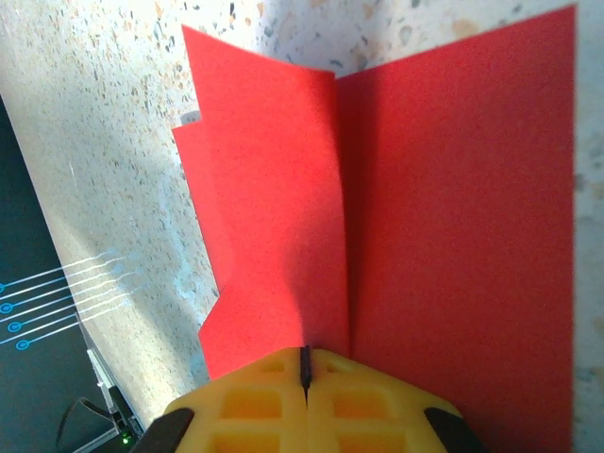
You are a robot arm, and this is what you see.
What's the depth to pixel x=85, y=136, in inches? Leave out the unit.
8.1
Is it pixel x=295, y=313 or pixel x=52, y=277 that's closer to the camera?
pixel x=295, y=313
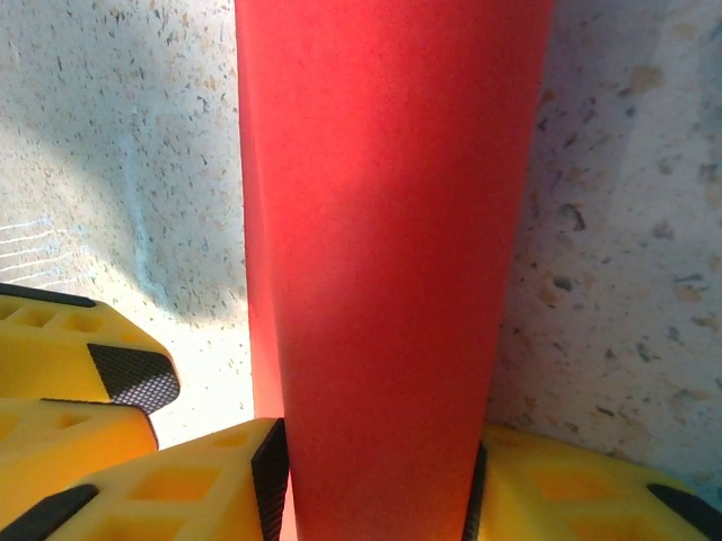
What's the depth to pixel x=156, y=132, in inches? Leave out the unit.
5.6
Is it pixel x=78, y=390 or pixel x=626, y=343 that's closer to the camera?
pixel x=626, y=343
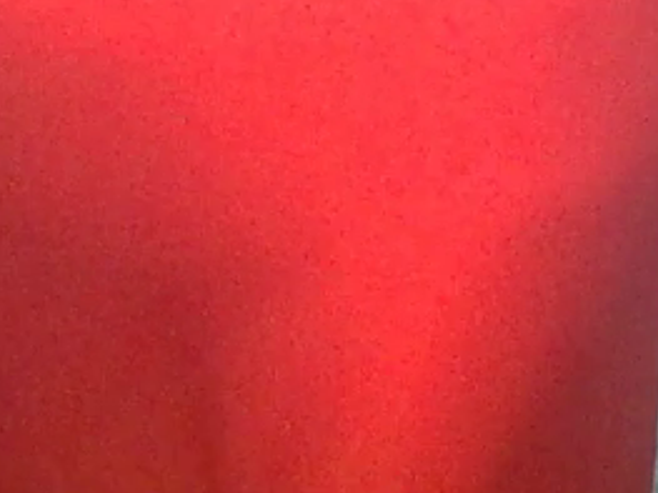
What's the depth to pixel x=509, y=251, in inches? Leave out the unit.
4.5
Is it pixel x=88, y=106 or pixel x=579, y=126 that's closer to the camera?
pixel x=88, y=106
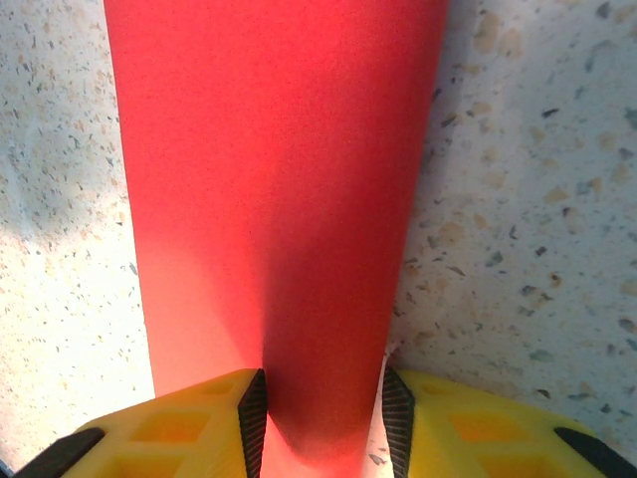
What's the depth to pixel x=235, y=120, in inches? Leave out the unit.
3.2
Is it pixel x=104, y=156 or pixel x=438, y=153 that's closer to the camera?
pixel x=438, y=153
